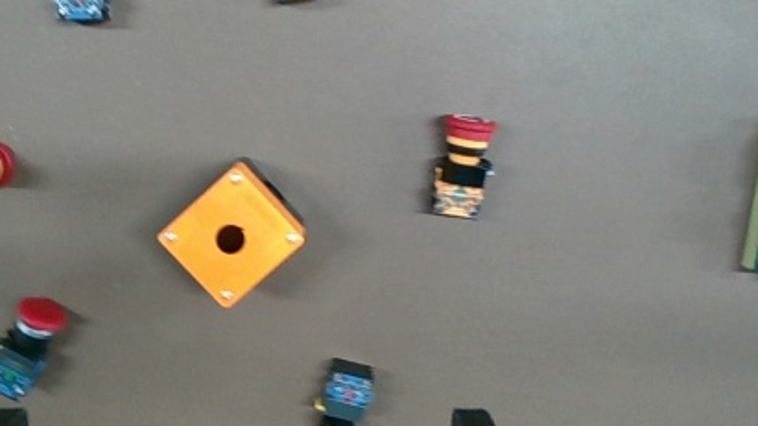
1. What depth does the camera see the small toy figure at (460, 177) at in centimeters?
The depth is 53.0 centimeters.
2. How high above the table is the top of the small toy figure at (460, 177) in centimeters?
Its top is 3.1 centimeters up.
